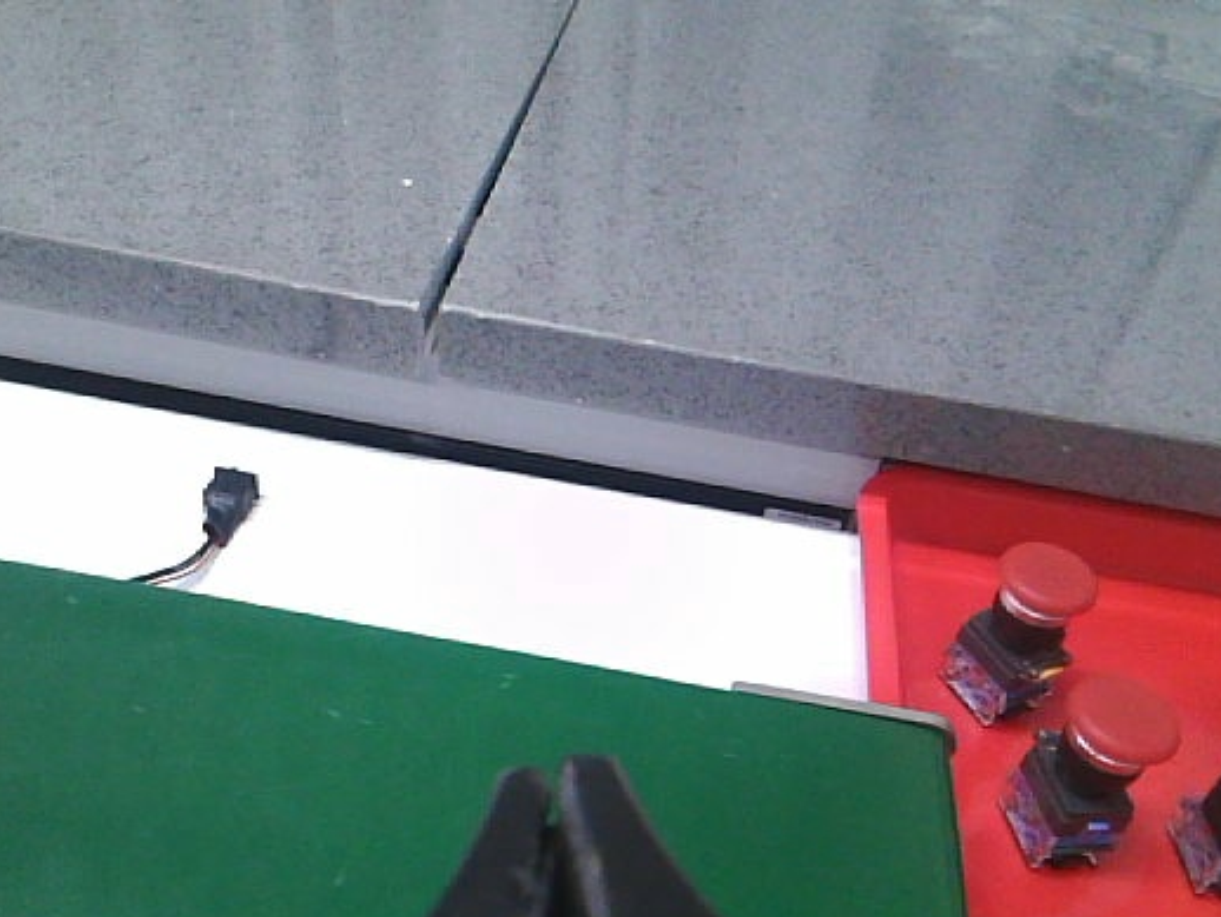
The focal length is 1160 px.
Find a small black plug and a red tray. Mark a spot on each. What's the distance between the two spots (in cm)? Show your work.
Small black plug: at (232, 493), depth ≈ 54.6 cm
Red tray: at (1200, 614), depth ≈ 55.7 cm
Offset in the image plane ≈ 46.2 cm
Depth offset = 55.7 - 54.6 = 1.1 cm
Distance = sqrt(offset in the image plane^2 + depth offset^2) = sqrt(46.2^2 + 1.1^2) = 46.2 cm
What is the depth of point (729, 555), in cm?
56.3
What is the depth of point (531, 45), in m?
0.75
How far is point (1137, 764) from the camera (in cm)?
40.0
